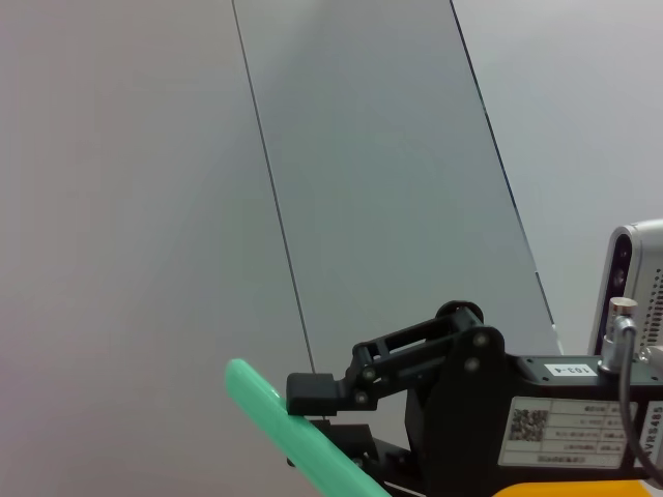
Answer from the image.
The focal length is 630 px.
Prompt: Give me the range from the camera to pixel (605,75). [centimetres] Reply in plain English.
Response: The camera sees pixel (605,75) at a depth of 81.8 centimetres.

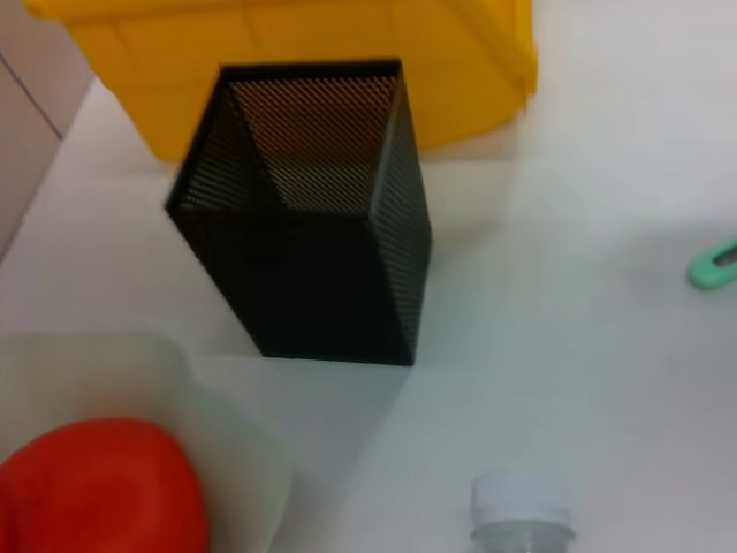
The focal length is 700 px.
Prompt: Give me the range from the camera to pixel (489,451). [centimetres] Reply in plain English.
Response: The camera sees pixel (489,451) at a depth of 28.3 centimetres.

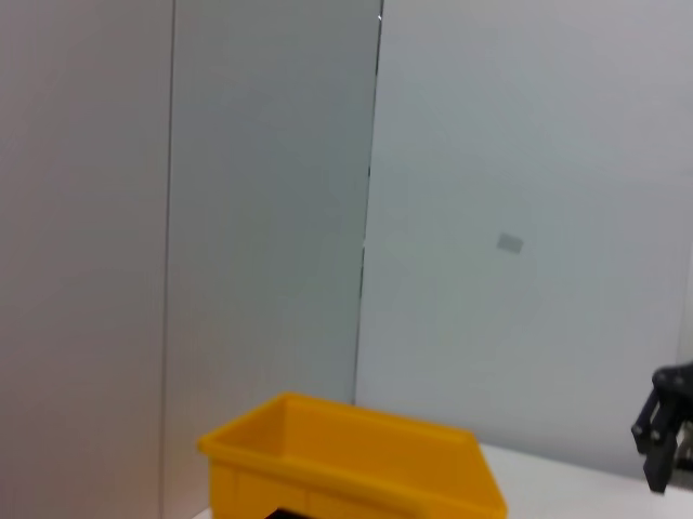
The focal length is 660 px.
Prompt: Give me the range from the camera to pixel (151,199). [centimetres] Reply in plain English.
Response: The camera sees pixel (151,199) at a depth of 52.5 centimetres.

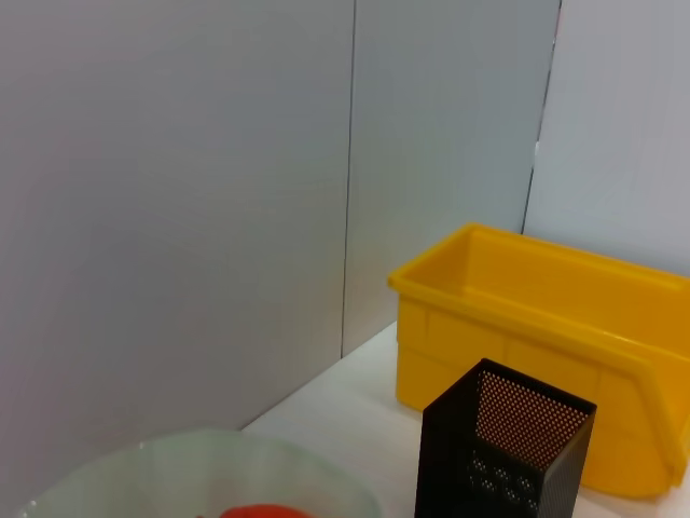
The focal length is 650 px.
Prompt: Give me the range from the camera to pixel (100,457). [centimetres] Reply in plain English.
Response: The camera sees pixel (100,457) at a depth of 40.3 centimetres.

